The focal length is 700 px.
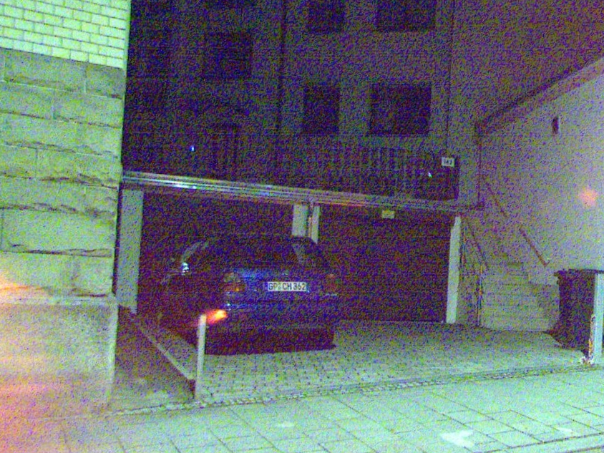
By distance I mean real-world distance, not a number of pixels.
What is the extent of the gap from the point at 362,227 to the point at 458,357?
18.3 feet

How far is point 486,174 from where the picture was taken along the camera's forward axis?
612 inches

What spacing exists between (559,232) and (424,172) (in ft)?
10.4

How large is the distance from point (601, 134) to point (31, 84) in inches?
305

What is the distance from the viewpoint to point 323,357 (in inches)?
318

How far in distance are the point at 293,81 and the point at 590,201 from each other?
11027mm

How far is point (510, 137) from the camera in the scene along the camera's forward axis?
46.2 ft

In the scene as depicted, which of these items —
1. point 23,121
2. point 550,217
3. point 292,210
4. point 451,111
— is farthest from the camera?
point 451,111

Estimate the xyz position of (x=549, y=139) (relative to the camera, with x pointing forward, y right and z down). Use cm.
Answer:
(1200, 437, -150)

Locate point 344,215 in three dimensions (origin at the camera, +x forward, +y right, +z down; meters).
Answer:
(13.20, 0.83, -0.19)

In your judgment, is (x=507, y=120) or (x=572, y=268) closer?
(x=572, y=268)

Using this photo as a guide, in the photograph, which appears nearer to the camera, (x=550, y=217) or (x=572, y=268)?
(x=572, y=268)

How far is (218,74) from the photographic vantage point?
2017 centimetres

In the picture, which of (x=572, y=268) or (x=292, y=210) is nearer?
(x=572, y=268)

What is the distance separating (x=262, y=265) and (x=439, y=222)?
6.13 meters

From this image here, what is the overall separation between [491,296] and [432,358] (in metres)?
4.83

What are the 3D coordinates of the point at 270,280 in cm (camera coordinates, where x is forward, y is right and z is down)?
(831, -34, 60)

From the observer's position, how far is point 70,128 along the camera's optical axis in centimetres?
595

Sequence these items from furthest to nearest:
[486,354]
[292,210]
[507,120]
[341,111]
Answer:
[341,111], [507,120], [292,210], [486,354]

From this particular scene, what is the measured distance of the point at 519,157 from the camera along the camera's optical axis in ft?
44.1

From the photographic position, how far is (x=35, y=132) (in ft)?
19.1

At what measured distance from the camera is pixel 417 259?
13415mm

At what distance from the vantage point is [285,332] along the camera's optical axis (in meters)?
9.97
